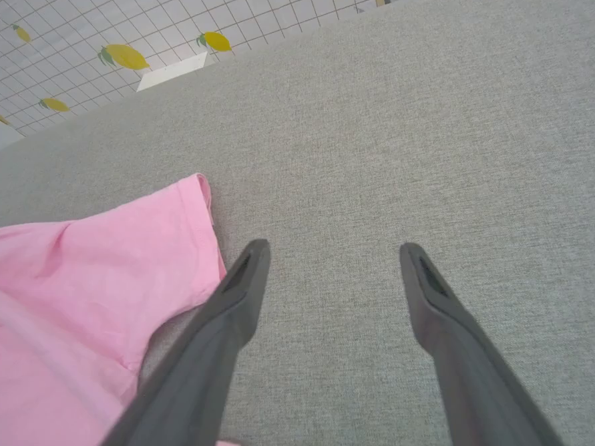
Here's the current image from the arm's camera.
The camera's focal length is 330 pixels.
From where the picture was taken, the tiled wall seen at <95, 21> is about 82.9 centimetres away.
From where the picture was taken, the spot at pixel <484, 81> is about 23.1 centimetres away.
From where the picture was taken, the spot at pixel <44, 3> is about 79.2 centimetres away.
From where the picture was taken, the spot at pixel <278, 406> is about 18.6 centimetres away.
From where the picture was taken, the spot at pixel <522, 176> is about 18.7 centimetres away.
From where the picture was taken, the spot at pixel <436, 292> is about 8.4 centimetres away.
